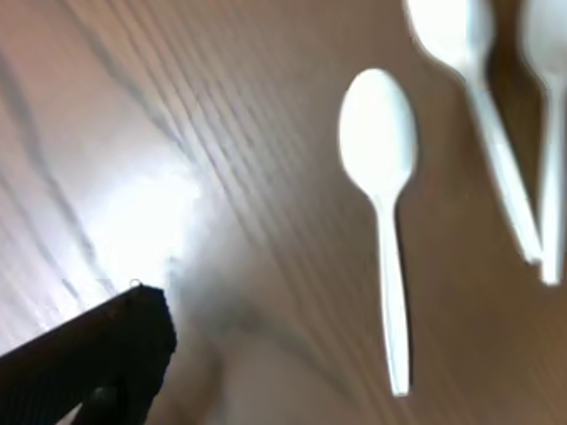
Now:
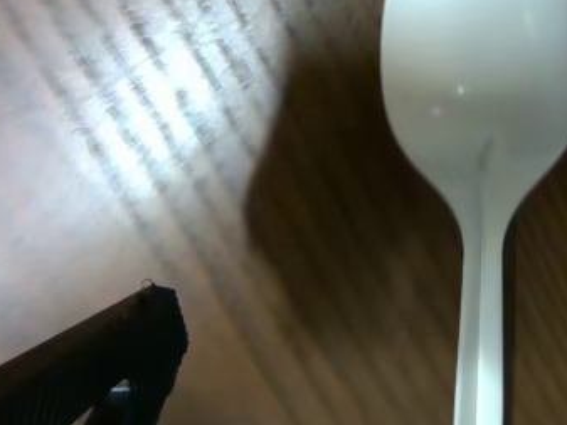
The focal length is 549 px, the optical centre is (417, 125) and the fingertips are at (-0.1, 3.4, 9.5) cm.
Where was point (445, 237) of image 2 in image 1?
[368, 211]
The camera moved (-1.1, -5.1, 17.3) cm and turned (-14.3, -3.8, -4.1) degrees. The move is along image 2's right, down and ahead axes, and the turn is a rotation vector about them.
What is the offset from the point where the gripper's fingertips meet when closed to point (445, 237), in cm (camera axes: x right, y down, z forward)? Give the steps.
Match in image 1: (368, 211)
Lens distortion: small
Corrected for the turn = (368, 211) rotated by (14.3, 3.8, 4.1) degrees = (404, 71)
Disparity in y = 71 - 237 = -166 px
Pixels from centre = 71 - 125 = -54 px
Depth = (focal length * move down - pixels from centre * move ahead) / disparity = (549 * (-5.1) - (-54) * 17.3) / (-166) = (-2799.9 - (-934.2)) / (-166) = -1865.7 / (-166) = 11.2 cm
Right of the camera = (x - centre x) * depth / focal length = (445 - 417) * 11.2 / 549 = 0.6 cm
Down from the camera = (y - centre y) * depth / focal length = (237 - 125) * 11.2 / 549 = 2.3 cm
From the fingertips = (right, down, depth) - fingertips = (0.6, 2.3, 11.2) - (-0.1, 3.4, 9.5) = (0.7, -1.1, 1.7) cm
If I closed now, would that point be between the fingertips? no
